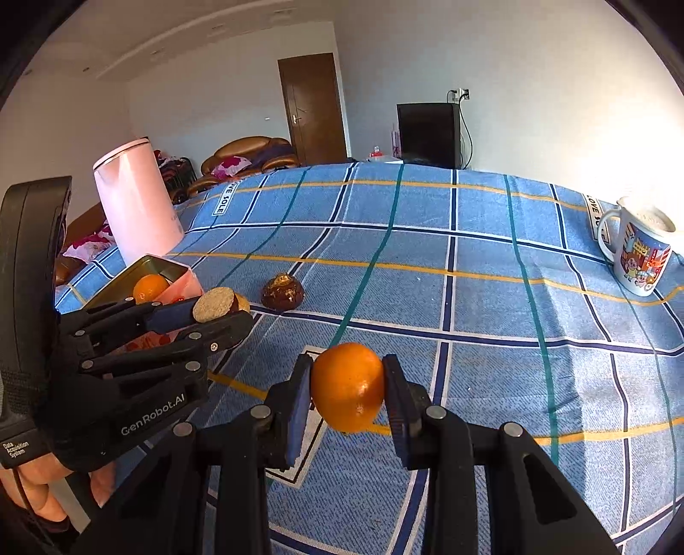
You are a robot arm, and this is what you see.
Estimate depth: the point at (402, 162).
191.8 centimetres
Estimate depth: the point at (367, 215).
32.9 centimetres
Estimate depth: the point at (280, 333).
20.3 centimetres
